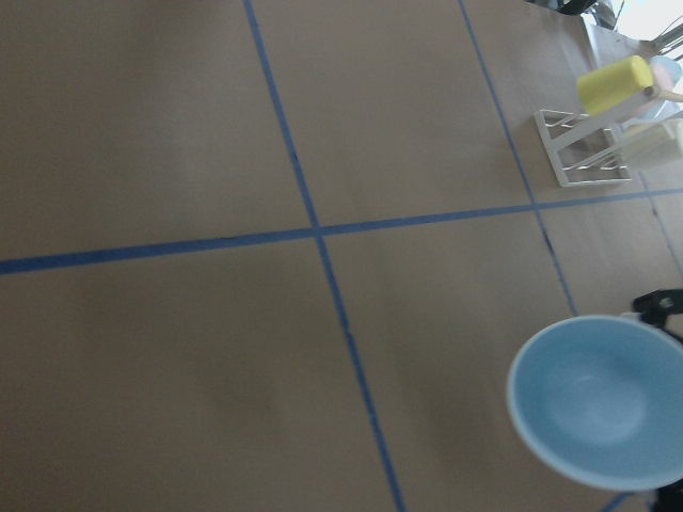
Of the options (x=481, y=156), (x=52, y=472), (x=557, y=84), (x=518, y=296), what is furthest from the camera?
(x=557, y=84)

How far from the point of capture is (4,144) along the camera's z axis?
36.8cm

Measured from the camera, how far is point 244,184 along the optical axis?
473 mm

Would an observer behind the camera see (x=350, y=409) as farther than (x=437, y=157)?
No

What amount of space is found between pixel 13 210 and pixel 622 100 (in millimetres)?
768

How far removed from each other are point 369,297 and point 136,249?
23.2 cm

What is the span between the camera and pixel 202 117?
46.8 cm

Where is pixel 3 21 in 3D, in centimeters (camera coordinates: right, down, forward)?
(-27.0, -19.0, 39.3)

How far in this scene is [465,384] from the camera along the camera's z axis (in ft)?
1.816

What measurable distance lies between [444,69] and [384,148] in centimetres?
20.7

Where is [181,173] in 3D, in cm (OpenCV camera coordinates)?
(-14.2, -7.6, 44.1)

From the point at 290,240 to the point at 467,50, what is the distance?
0.479 metres

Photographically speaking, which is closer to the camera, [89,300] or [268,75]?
[89,300]

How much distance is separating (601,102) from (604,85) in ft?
0.080

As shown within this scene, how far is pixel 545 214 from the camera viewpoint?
0.747 metres

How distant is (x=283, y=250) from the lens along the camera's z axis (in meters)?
0.475

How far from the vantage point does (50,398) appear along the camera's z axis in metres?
0.338

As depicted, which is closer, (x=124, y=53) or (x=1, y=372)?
(x=1, y=372)

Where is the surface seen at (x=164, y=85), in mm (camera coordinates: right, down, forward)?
(-163, -159, 457)

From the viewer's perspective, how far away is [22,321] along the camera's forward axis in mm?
342

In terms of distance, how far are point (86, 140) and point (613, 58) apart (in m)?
1.112

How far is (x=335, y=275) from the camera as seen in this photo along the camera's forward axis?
50.0 cm

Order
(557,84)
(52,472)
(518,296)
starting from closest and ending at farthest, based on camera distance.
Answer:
(52,472), (518,296), (557,84)
